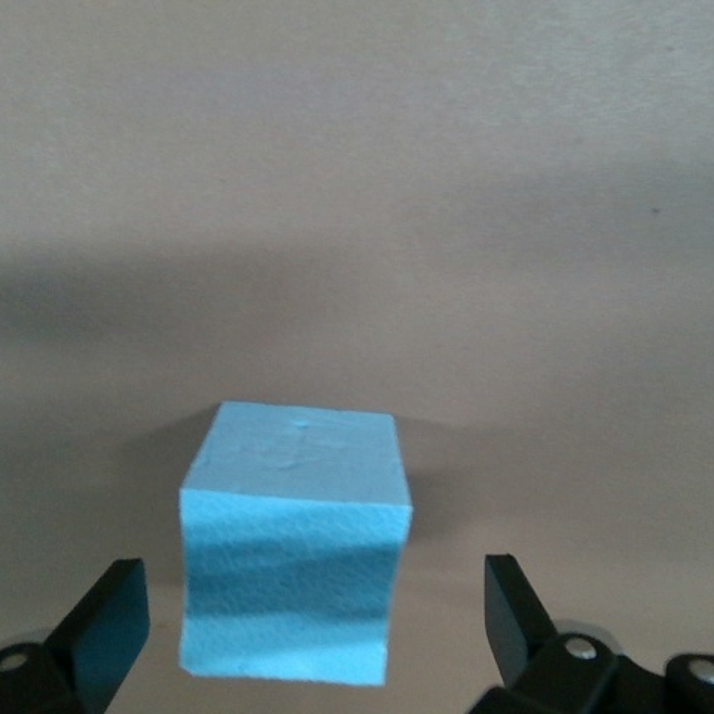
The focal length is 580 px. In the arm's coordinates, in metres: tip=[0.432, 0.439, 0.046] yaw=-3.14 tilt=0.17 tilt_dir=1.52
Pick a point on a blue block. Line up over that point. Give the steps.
Blue block: pixel (296, 499)
Where the gripper would land: (316, 568)
Gap right in the picture ≈ -0.002 m
Gap up in the picture ≈ 0.034 m
Picture right, in the arm's axes = (cos(yaw), sin(yaw)) = (cos(-3.14), sin(-3.14)) = (-1.000, -0.002)
Picture up, in the arm's axes = (-sin(yaw), cos(yaw)) = (0.002, -1.000)
Move = gap right · picture right + gap up · picture up = -0.002 · (-1.000, -0.002) + 0.034 · (0.002, -1.000) = (0.002, -0.034) m
Goal = tip + move = (0.432, 0.439) + (0.002, -0.034) = (0.434, 0.405) m
Length of the move = √(0.002² + (-0.034)²) = 0.034 m
Lined up already (within 0.02 m)? 0.034 ≥ 0.02, so no
